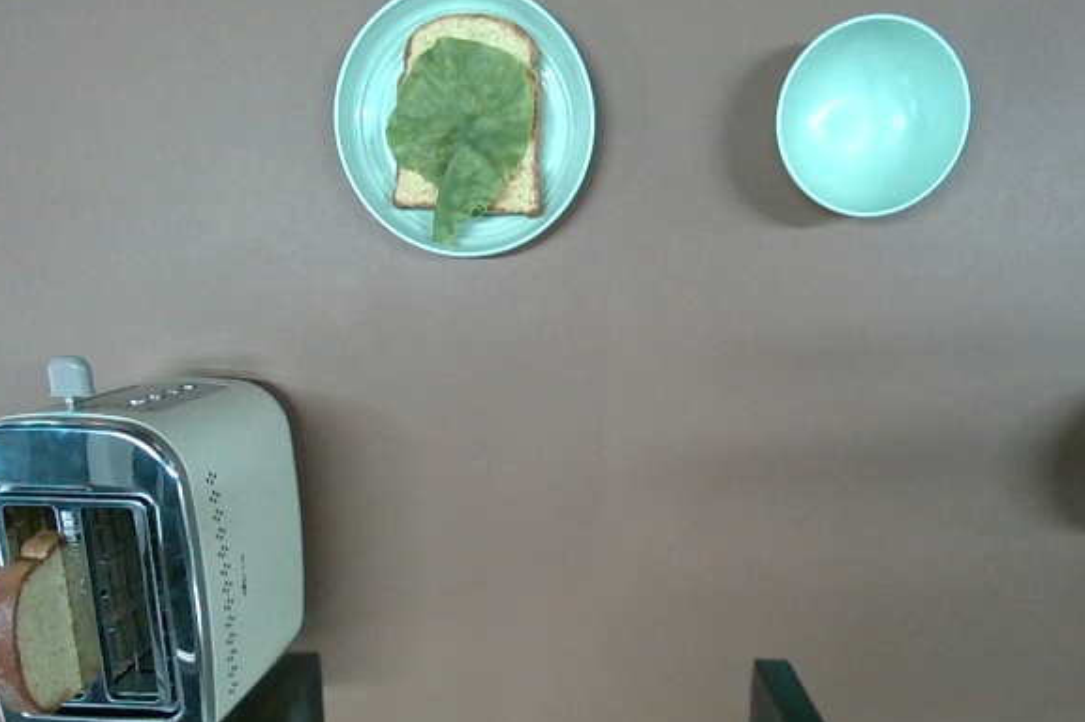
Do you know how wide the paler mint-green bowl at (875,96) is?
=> Looks like 0.135 meters.
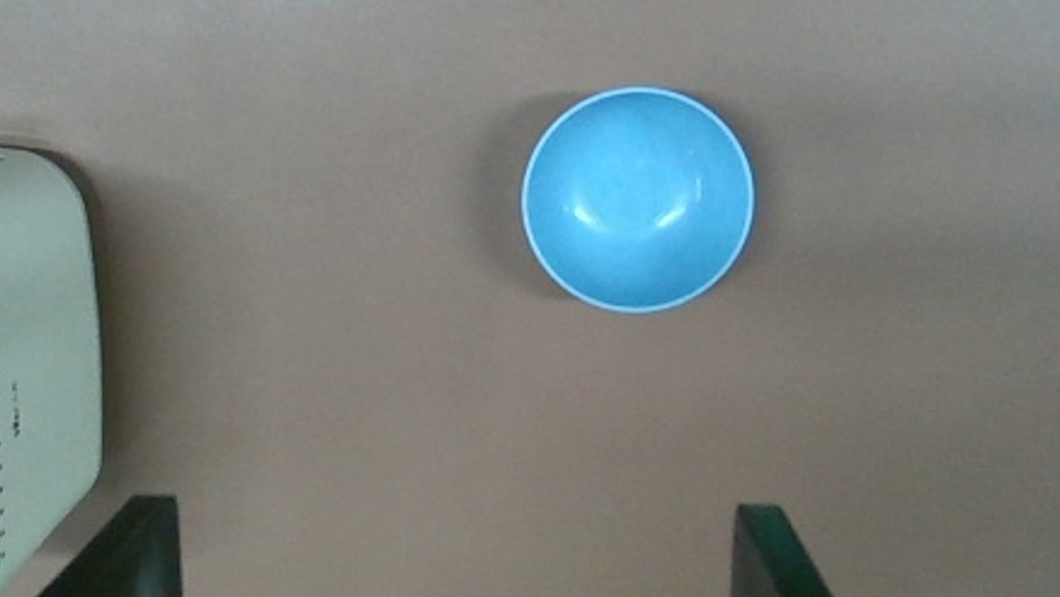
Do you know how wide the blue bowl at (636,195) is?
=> Looks like 0.138 meters.
